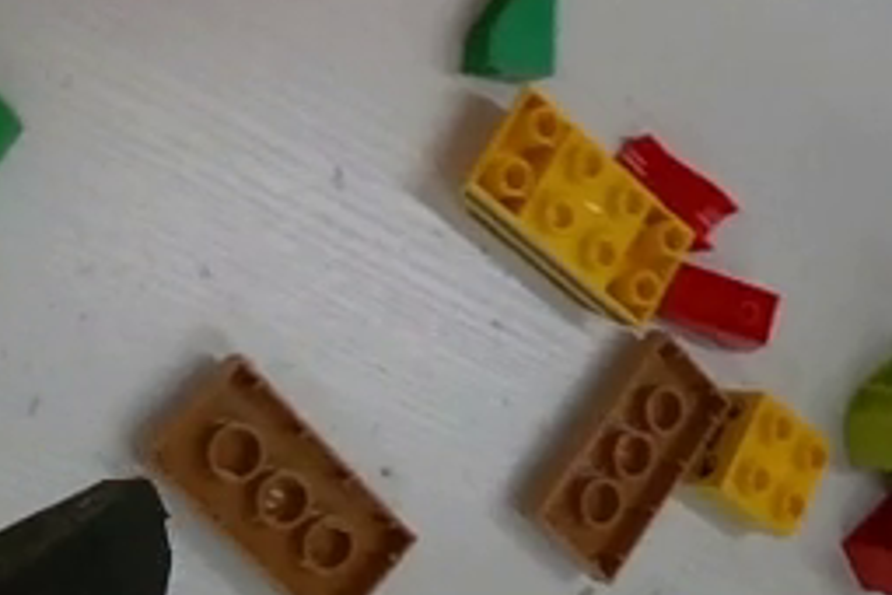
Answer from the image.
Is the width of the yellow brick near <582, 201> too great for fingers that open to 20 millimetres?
yep
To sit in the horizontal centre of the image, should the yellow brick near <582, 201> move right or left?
left
